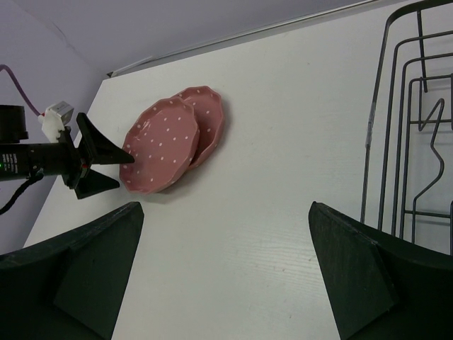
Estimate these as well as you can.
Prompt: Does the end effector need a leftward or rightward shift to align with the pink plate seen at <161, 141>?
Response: Left

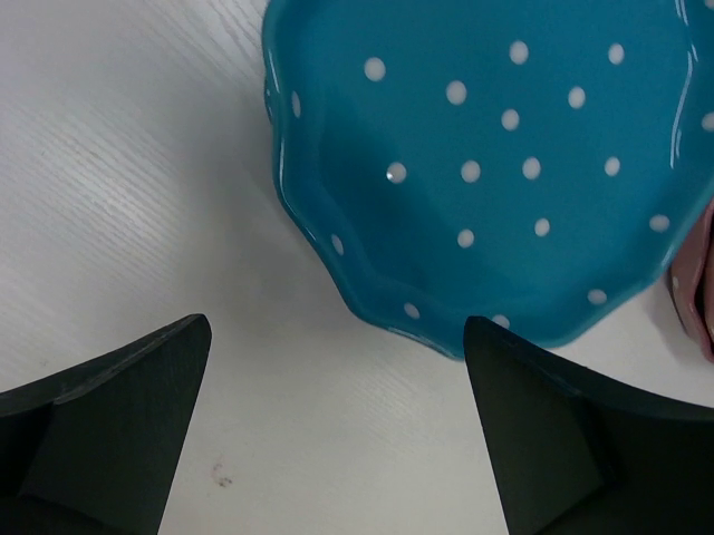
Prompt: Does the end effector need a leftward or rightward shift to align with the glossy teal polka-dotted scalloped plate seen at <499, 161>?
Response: Right

